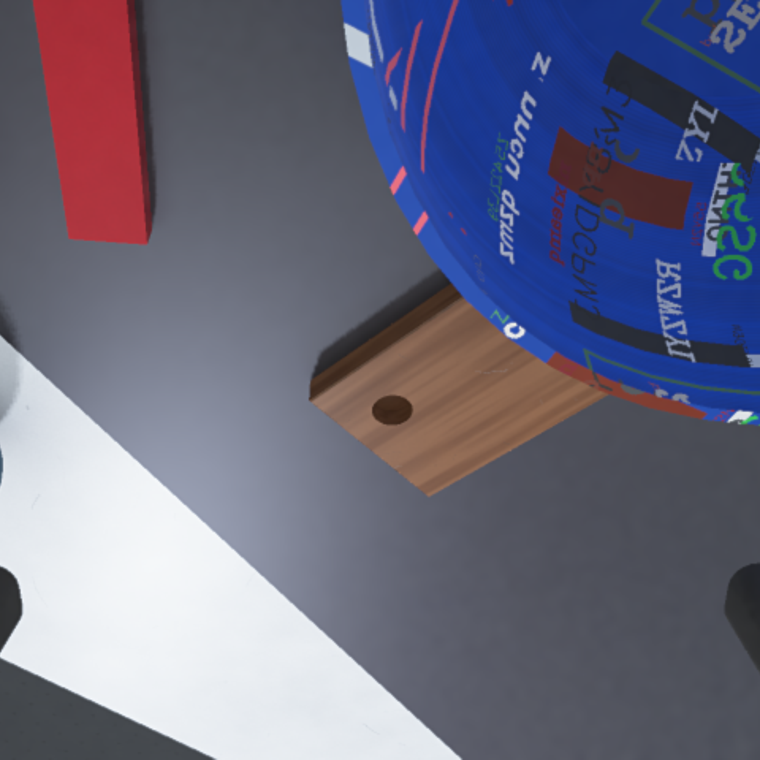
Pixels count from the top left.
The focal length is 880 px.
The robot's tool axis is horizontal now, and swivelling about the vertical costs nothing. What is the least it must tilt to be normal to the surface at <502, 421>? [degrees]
90 degrees.
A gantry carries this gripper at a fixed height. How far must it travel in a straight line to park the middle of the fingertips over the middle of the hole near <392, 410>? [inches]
2.2 in.
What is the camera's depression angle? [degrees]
49 degrees.
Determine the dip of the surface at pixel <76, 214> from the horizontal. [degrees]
0 degrees.
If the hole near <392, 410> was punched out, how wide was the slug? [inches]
0.5 in.
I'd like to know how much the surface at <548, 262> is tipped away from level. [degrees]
78 degrees.
